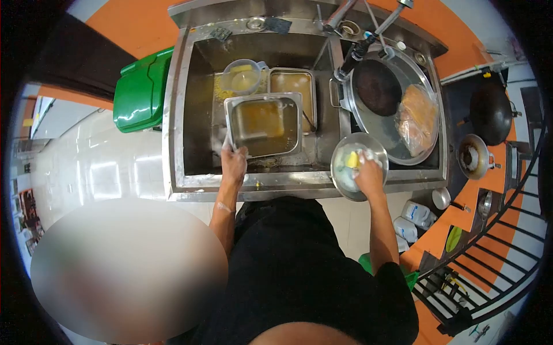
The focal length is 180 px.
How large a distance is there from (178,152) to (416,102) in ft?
2.853

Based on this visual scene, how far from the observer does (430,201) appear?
3.655ft

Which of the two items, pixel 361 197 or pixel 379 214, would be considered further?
pixel 361 197

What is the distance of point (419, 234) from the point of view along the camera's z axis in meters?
1.150

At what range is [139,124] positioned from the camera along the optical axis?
22.74 inches

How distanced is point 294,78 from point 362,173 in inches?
21.68

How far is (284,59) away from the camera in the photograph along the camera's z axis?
0.685m

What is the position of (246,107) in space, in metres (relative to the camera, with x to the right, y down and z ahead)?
(-0.103, -0.201, 0.473)

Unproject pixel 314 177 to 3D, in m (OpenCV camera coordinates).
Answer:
(0.101, 0.000, 0.537)

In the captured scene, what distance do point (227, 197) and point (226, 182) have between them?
0.109 feet

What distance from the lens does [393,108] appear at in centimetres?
61.4

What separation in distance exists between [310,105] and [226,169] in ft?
1.720

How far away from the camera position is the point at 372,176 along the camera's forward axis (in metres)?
0.420

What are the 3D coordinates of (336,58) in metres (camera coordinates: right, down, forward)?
(0.190, -0.417, 0.497)

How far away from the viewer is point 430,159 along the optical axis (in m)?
0.600

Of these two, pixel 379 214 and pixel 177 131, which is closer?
pixel 379 214

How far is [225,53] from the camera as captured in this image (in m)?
0.595

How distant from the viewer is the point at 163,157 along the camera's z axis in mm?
481

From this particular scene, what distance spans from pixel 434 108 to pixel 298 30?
2.023 feet

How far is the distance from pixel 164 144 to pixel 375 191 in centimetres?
64.1
